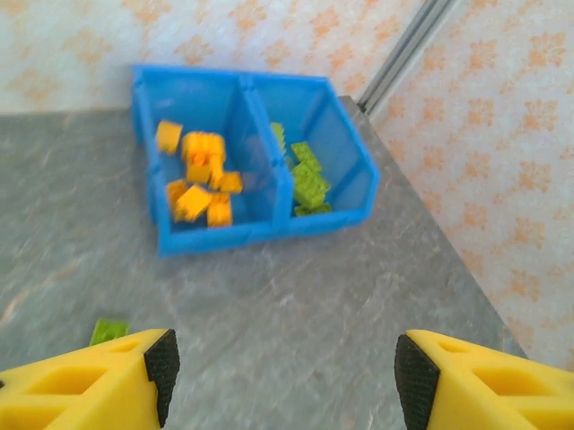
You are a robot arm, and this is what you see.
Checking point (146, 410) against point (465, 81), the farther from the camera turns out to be point (465, 81).
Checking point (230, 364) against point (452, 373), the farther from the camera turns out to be point (230, 364).
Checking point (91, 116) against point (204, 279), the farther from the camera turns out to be point (91, 116).
